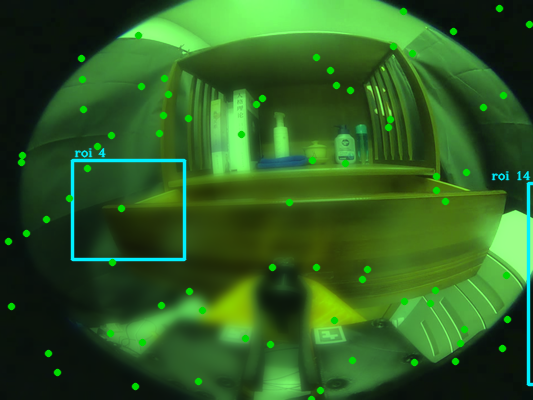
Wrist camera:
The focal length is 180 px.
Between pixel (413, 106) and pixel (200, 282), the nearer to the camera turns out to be pixel (200, 282).
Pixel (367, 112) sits 20.0 in from the camera.
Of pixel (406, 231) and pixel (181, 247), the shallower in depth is pixel (406, 231).
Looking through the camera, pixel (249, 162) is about 18.1 in away.
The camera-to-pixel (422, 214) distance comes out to 4.3 in.
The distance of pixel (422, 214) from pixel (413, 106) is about 13.7 in.
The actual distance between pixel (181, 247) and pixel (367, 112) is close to 27.5 in.
